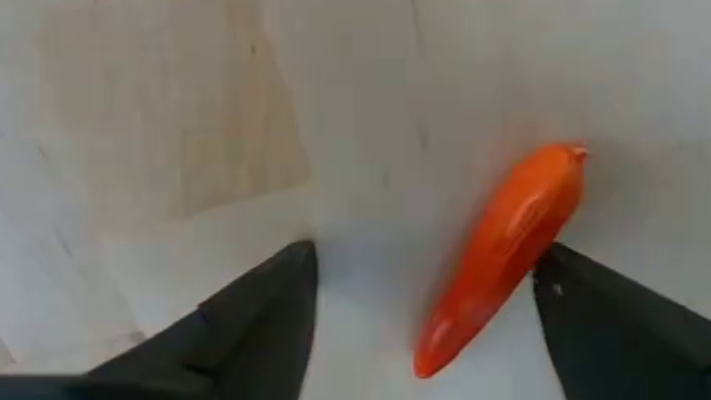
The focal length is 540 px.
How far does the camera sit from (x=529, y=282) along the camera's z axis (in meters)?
0.111

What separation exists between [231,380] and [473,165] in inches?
2.27

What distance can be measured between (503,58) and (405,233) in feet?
0.122

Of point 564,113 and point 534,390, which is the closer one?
point 564,113

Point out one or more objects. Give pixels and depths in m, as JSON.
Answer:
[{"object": "orange pepper", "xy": [501, 254], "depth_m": 0.098}]

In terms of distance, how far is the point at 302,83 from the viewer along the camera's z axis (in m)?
0.092

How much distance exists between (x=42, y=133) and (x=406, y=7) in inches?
2.56

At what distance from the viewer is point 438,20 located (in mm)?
88

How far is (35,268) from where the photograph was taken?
0.103m

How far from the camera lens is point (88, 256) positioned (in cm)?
10.3

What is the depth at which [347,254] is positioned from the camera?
10.5cm

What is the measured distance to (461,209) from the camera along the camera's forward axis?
10.3 centimetres

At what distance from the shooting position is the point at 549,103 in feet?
0.312

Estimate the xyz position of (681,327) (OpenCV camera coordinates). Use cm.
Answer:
(4.2, 1.6, 6.8)

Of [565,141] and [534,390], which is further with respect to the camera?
[534,390]

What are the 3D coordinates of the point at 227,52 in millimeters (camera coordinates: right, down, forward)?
(-21, -24, 89)
